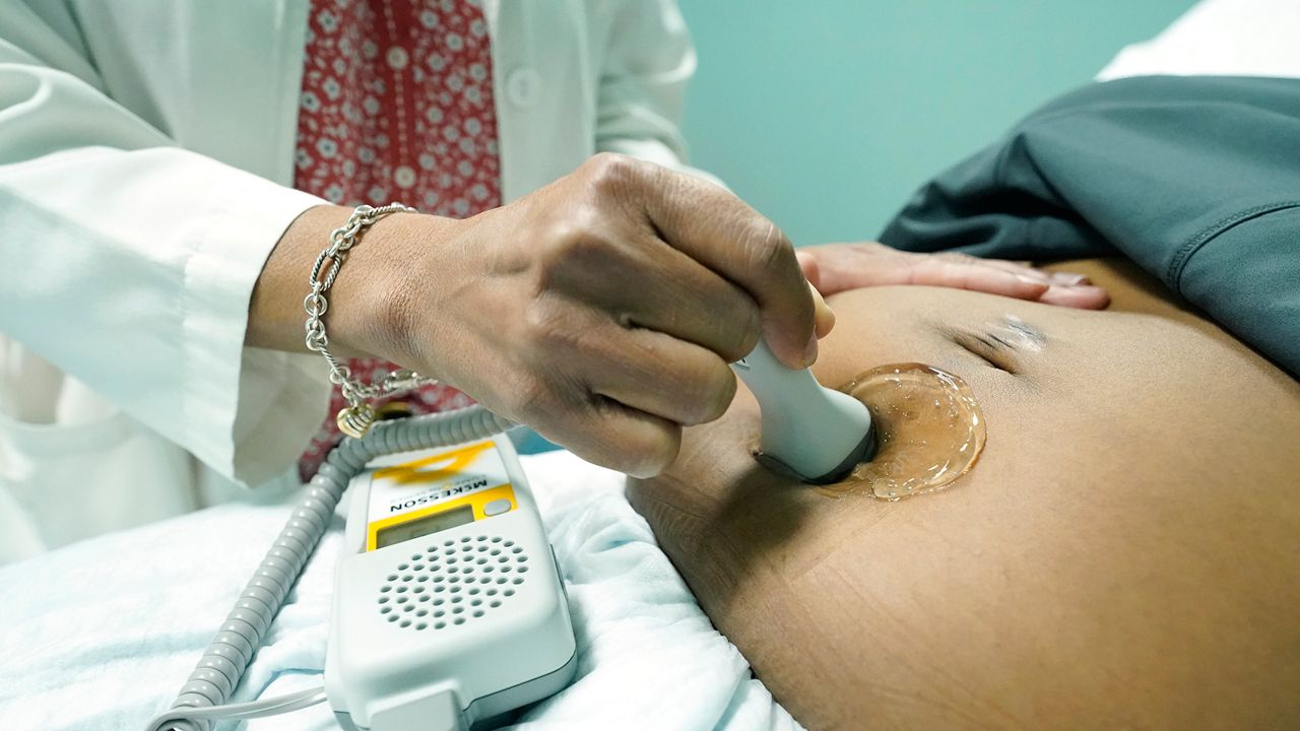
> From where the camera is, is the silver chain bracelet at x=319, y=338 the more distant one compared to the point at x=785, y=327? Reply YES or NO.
YES.
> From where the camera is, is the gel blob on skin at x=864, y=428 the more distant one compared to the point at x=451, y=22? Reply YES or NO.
NO.
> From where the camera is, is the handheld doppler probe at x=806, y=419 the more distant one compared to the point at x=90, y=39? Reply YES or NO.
NO.
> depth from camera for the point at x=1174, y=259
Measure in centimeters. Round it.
30
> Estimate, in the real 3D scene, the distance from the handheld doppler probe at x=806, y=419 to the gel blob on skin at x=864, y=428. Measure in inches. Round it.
1
